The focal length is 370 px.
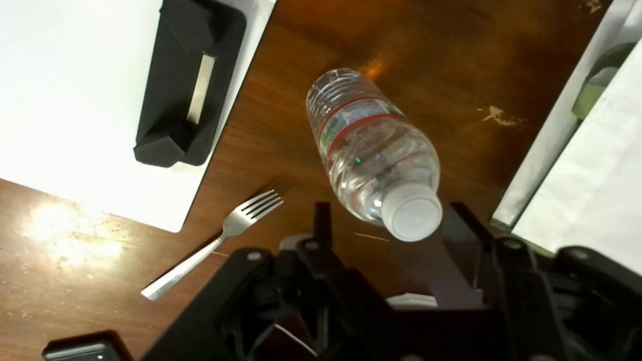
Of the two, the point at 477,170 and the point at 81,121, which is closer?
the point at 81,121

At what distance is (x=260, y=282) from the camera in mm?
108

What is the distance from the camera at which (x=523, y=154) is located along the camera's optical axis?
1.297 feet

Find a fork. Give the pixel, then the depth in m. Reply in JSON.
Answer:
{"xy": [220, 242], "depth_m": 0.391}

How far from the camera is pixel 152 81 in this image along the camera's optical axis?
11.63 inches

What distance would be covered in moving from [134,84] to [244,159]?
0.365 feet

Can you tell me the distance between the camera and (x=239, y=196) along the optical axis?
37.3 centimetres

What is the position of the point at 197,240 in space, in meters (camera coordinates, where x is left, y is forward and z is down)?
(0.134, 0.393, 0.062)

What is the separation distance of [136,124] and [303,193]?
0.550ft

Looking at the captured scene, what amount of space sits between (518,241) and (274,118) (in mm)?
253

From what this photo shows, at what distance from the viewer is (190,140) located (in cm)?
30.6

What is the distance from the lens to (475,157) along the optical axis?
38.9 cm

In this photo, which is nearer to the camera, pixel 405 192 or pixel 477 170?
pixel 405 192

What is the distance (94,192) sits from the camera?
349 mm

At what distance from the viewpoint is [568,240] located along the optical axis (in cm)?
38.3

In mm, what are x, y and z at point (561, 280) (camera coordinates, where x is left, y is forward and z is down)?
(-74, 114, 30)

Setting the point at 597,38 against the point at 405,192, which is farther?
the point at 597,38

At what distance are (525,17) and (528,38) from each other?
0.020 meters
